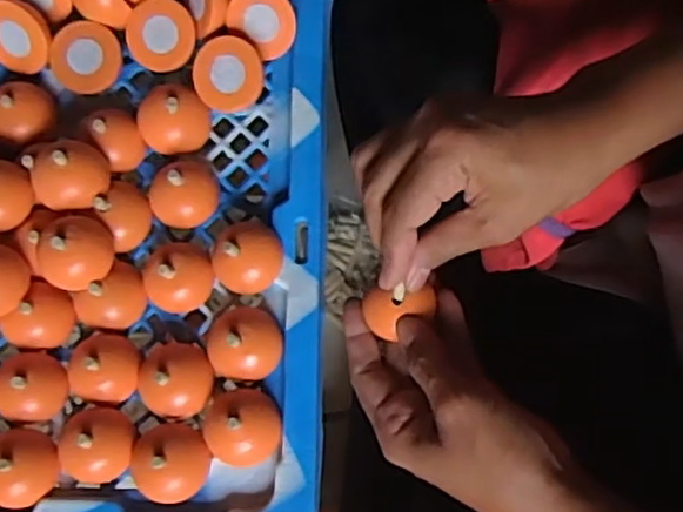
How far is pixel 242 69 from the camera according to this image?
0.42m

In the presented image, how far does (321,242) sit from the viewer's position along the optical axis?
40.4 centimetres

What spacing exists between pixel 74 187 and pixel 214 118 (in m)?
0.09

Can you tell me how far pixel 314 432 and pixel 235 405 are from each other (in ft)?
0.14

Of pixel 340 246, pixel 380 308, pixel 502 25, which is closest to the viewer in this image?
pixel 380 308

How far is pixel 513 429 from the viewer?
1.105 ft

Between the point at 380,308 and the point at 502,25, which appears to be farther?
the point at 502,25

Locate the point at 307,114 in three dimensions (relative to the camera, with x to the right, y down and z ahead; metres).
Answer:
(-0.018, -0.077, 0.422)

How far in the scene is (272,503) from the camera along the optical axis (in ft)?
1.20

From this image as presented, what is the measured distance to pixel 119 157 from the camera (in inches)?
16.95

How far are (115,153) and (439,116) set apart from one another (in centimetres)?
19.5

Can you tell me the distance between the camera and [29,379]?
0.39 meters

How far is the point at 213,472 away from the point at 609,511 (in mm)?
195

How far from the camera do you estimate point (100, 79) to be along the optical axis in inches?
17.13

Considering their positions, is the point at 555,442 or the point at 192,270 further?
the point at 192,270

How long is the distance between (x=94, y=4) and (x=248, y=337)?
0.20 meters

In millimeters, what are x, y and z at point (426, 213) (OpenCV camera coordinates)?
(38, -19, 337)

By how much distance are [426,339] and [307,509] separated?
4.04 inches

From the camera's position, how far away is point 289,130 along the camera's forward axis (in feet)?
1.40

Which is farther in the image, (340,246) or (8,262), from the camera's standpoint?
(340,246)

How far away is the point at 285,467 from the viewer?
372mm

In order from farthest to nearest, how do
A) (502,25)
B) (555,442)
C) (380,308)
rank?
(502,25) → (380,308) → (555,442)

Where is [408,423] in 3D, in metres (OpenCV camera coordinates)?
(0.033, 0.082, 0.362)
